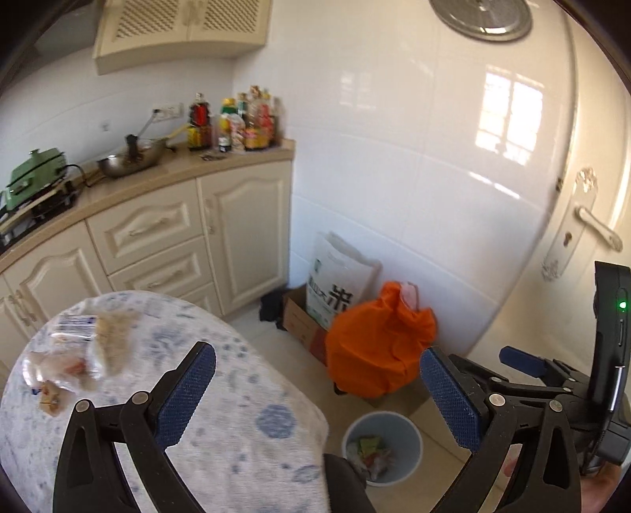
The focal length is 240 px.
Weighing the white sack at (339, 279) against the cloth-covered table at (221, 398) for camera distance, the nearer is the cloth-covered table.
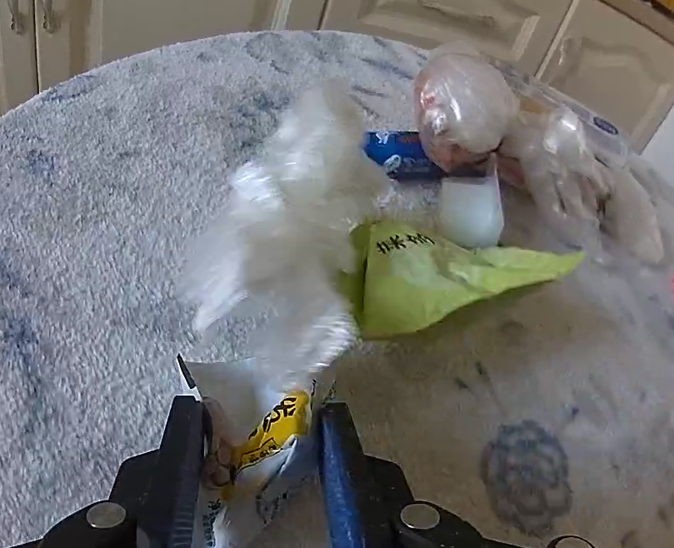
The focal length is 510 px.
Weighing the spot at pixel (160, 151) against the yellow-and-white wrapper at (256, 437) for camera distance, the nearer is the yellow-and-white wrapper at (256, 437).
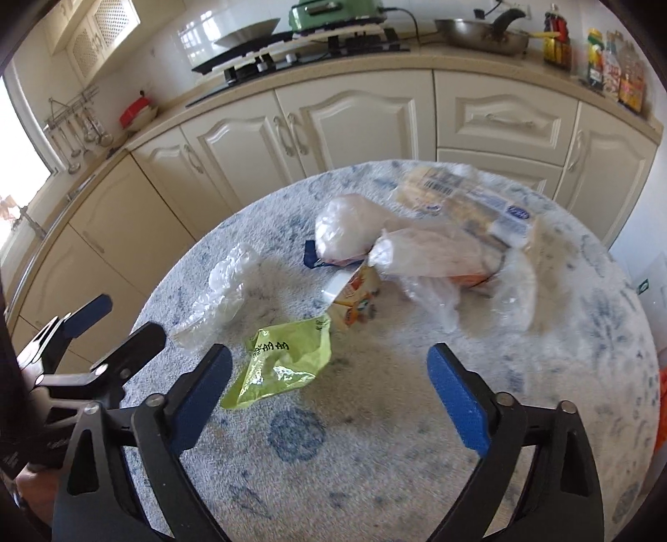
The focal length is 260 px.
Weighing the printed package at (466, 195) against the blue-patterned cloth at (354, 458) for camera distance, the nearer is the blue-patterned cloth.
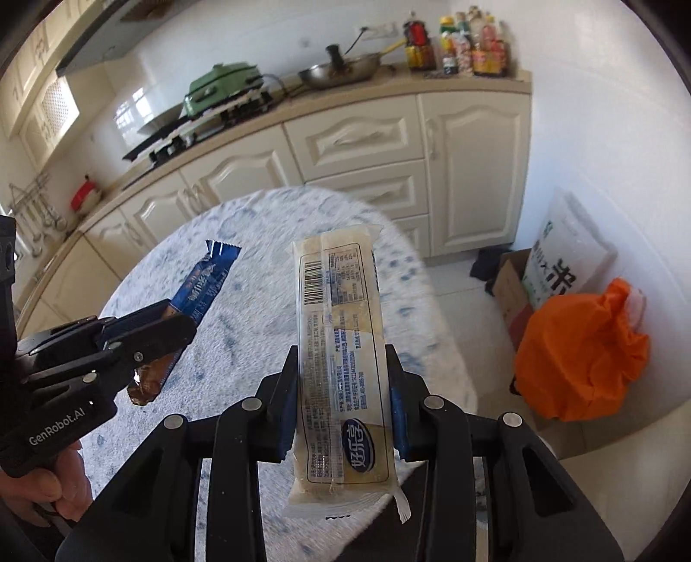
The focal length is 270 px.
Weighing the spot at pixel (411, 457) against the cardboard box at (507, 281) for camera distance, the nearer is the spot at pixel (411, 457).
